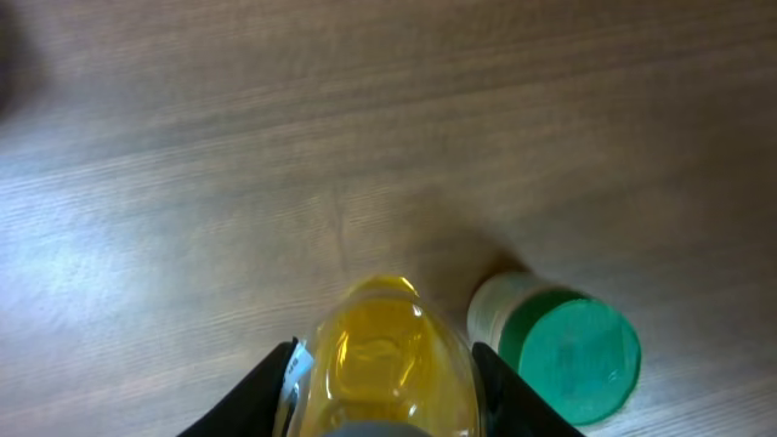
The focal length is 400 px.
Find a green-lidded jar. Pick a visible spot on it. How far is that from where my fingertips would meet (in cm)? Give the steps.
Where the fingertips would meet: pixel (383, 362), depth ~ 9.5 cm
Green-lidded jar: pixel (562, 338), depth ~ 18.9 cm
Forward = object depth - fingertip depth = 18.9 - 9.5 = 9.4 cm
Right of the fingertips ~ 8.6 cm
Down from the fingertips ~ 2.3 cm
Straight-line distance = sqrt(forward**2 + right**2 + down**2) = sqrt(9.4**2 + 8.6**2 + 2.3**2) = 12.9 cm
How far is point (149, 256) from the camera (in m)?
0.248
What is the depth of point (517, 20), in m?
0.268
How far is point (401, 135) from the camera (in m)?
0.262
